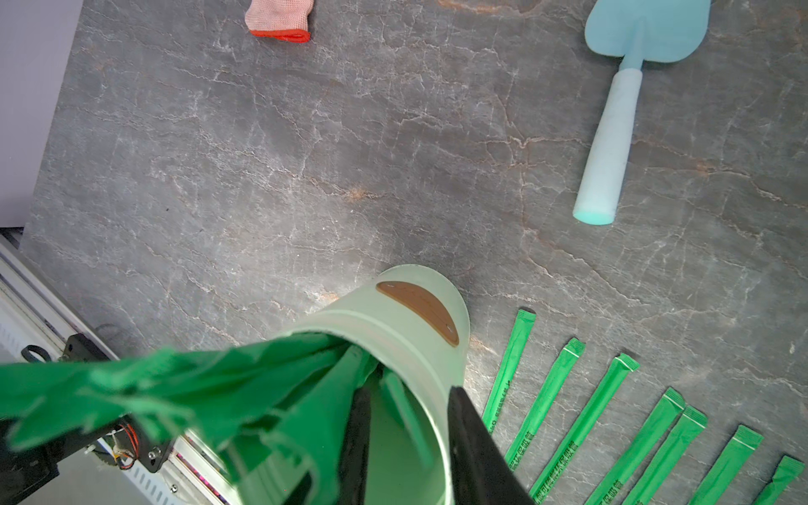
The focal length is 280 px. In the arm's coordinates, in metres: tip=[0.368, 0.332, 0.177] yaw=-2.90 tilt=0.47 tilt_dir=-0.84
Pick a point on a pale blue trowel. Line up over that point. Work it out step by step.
Pale blue trowel: at (655, 30)
Going straight down, the gripper lands at: (449, 295)
Offset right in the image ≈ 0.141 m
Offset up in the image ≈ 0.186 m
Image right, in the arm's axes = (cos(yaw), sin(yaw)) = (cos(-2.90), sin(-2.90)) = (-0.971, -0.239)
Image up, in the arm's axes = (-sin(yaw), cos(yaw)) = (0.239, -0.971)
Move = offset right × image right + offset up × image up = 0.141 × (-0.971, -0.239) + 0.186 × (0.239, -0.971) = (-0.092, -0.214) m
Target = tip + move = (0.368, 0.332) + (-0.092, -0.214) = (0.276, 0.118) m
Length of the move = √((-0.092)² + (-0.214)²) = 0.233 m
Already lined up (within 0.02 m)? 0.233 ≥ 0.02, so no
